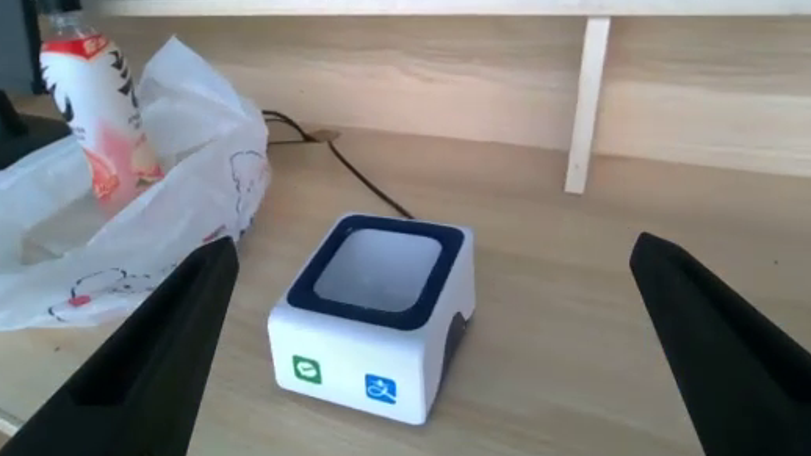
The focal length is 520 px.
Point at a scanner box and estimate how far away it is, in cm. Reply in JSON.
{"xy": [370, 318], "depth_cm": 28.0}
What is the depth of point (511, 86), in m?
0.562
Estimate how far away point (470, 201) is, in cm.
50.7
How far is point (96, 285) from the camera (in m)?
0.362
